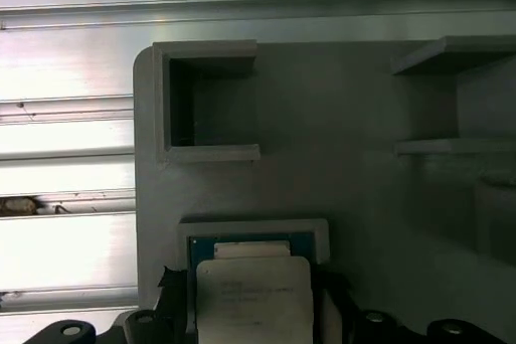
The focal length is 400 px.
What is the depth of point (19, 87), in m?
0.169
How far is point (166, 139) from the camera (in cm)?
12.5
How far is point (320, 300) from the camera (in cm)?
14.2
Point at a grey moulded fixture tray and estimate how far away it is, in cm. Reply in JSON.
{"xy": [494, 71], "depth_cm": 14.3}
